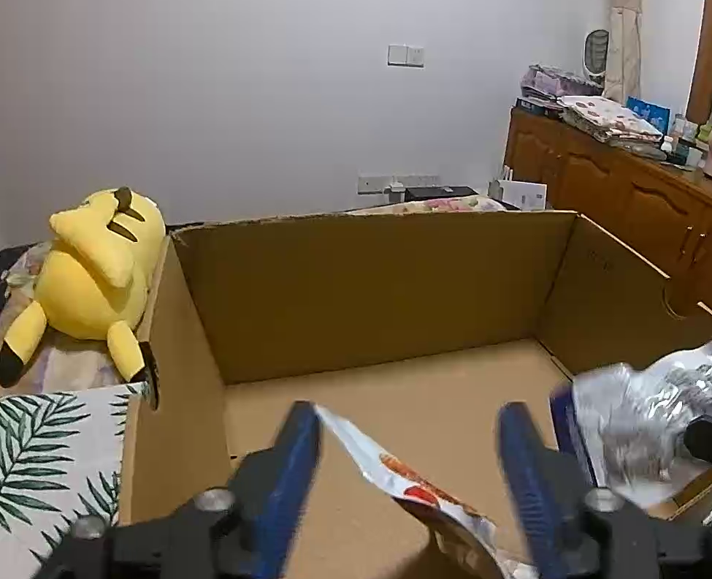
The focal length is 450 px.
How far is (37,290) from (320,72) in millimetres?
1445

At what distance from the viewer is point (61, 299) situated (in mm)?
657

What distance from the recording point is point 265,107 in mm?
1736

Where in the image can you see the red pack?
(437, 507)

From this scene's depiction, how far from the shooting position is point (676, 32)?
1332 mm

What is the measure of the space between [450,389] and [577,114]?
1661mm

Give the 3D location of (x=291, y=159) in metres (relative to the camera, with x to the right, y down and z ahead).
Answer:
(-0.292, -0.563, 1.895)

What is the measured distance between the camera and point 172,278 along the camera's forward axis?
0.781ft

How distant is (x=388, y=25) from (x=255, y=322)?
5.884ft

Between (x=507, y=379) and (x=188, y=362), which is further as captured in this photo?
(x=507, y=379)

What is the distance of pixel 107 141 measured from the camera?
1591 millimetres

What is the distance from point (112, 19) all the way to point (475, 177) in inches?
73.58

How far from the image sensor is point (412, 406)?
1.027 feet

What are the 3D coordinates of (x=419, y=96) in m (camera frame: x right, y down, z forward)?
(0.269, -0.876, 1.887)

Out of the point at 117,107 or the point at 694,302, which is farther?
the point at 117,107

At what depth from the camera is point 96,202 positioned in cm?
77.8

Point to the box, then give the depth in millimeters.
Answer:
(385,281), 311 millimeters

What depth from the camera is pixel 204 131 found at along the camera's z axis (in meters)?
1.71

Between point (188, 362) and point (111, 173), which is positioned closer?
point (188, 362)
